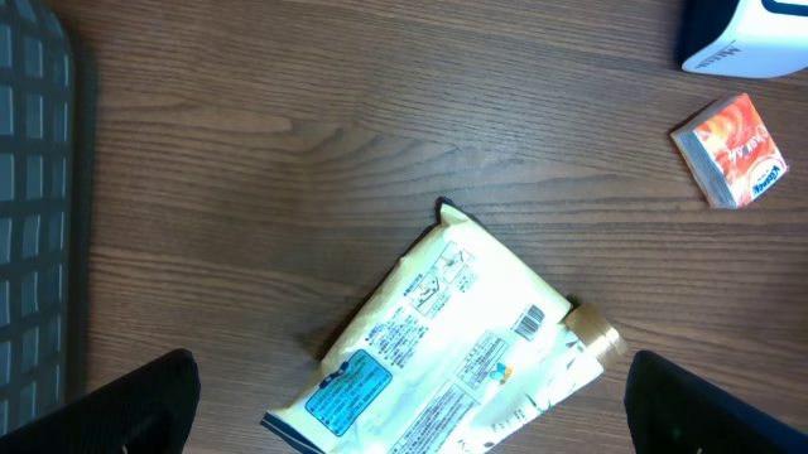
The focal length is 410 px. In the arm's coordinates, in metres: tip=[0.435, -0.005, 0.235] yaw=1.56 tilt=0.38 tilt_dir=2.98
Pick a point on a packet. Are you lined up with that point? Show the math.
Packet: pixel (461, 352)
Spot straight below the gripper: (386, 243)
Gap right in the picture ~ 0.057 m
Gap up in the picture ~ -0.076 m
Picture right, in the arm's axes = (cos(yaw), sin(yaw)) = (cos(1.56), sin(1.56)) = (0.011, 1.000)
Picture up, in the arm's axes = (-sin(yaw), cos(yaw)) = (-1.000, 0.011)
Move = gap right * picture right + gap up * picture up = 0.057 * (0.011, 1.000) + (-0.076) * (-1.000, 0.011) = (0.077, 0.056) m
Target = tip + move = (0.435, -0.005) + (0.077, 0.056) = (0.512, 0.051) m
Length of the move = sqrt(0.077**2 + 0.056**2) = 0.095 m
Lined up (within 0.02 m)? 0.095 >= 0.02, so no
